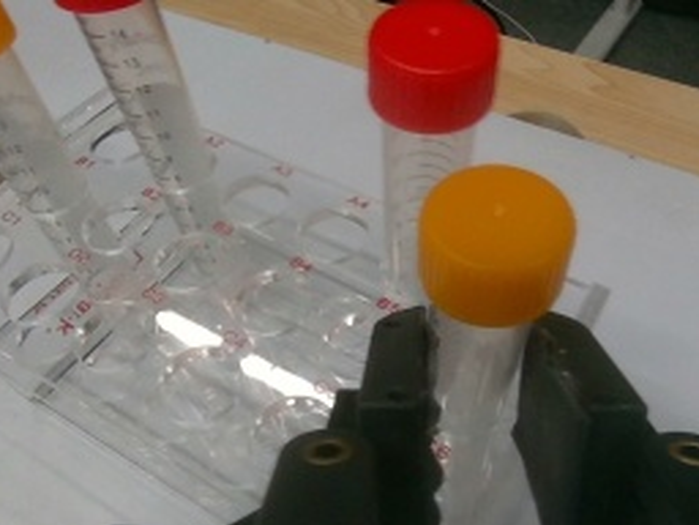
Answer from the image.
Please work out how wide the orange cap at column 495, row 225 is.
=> 0.6 in
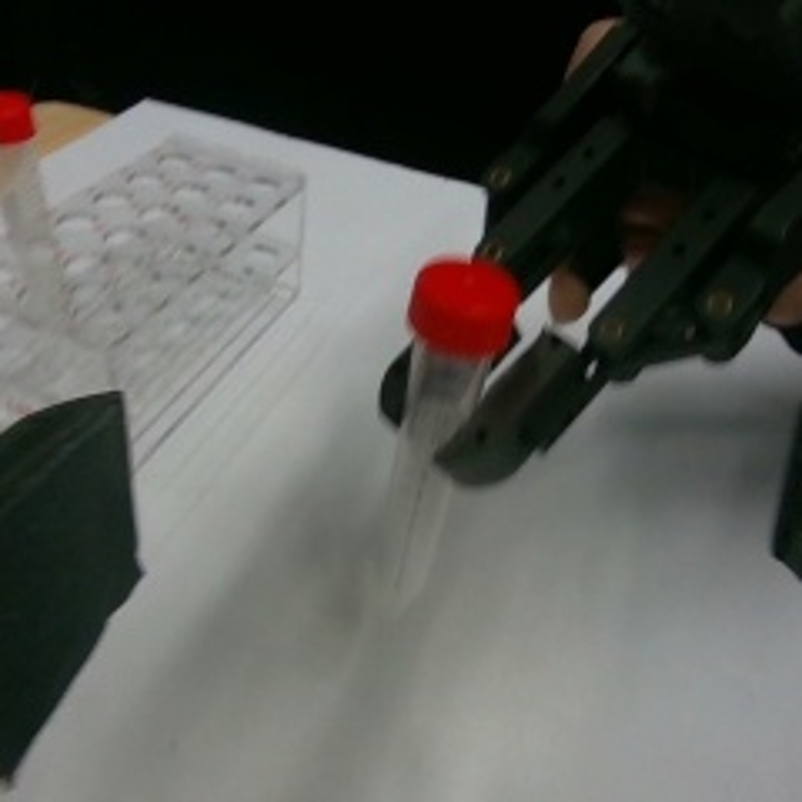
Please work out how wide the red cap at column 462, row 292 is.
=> 0.8 in
